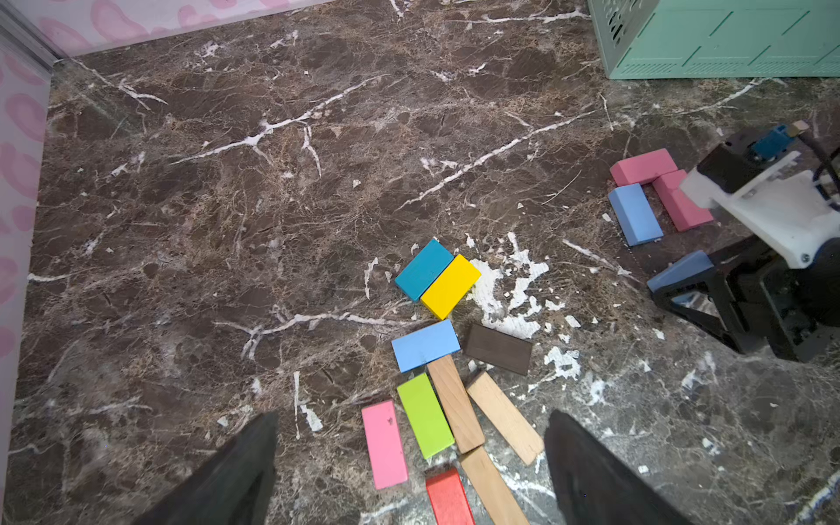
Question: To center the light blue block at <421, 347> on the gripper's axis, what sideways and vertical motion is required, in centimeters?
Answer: Move 1.0 cm right and 10.5 cm down.

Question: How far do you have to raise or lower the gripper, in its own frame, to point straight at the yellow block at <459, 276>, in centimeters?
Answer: It's 5.9 cm down in the gripper's frame.

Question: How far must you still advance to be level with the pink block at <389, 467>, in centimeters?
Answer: About 8.7 cm.

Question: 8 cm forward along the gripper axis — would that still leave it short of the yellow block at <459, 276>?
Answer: yes

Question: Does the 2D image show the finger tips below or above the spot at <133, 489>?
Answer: In the 2D image, the finger tips are above the spot at <133, 489>.

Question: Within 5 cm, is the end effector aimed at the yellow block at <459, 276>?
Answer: no

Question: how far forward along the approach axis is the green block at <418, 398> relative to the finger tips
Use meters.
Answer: Roughly 0.122 m ahead of the tips.

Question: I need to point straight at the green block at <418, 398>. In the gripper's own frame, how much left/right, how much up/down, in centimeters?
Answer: Go 0.7 cm right and 13.5 cm down.

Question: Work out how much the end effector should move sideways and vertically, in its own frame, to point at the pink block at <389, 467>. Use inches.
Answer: It's 0.7 in left and 6.7 in down.

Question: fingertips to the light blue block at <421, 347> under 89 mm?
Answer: no

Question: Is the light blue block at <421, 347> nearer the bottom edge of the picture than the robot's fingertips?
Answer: No.

